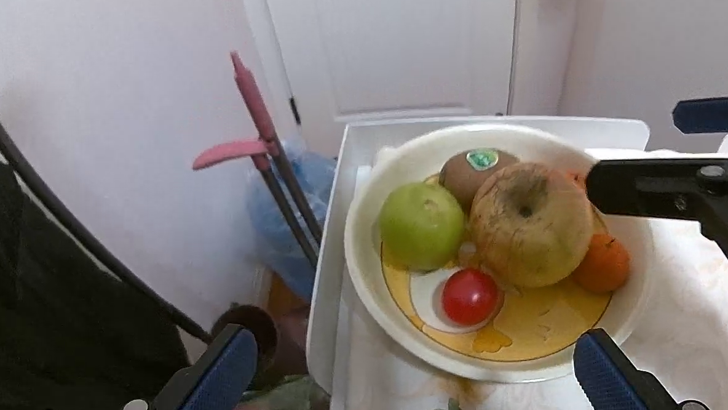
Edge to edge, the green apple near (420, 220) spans 4.9 cm.
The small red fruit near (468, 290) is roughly 3.2 cm across.
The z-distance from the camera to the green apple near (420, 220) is 21.1 cm.
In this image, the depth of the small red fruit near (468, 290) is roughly 20.4 cm.
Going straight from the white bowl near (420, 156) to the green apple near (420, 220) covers 8.4 cm.
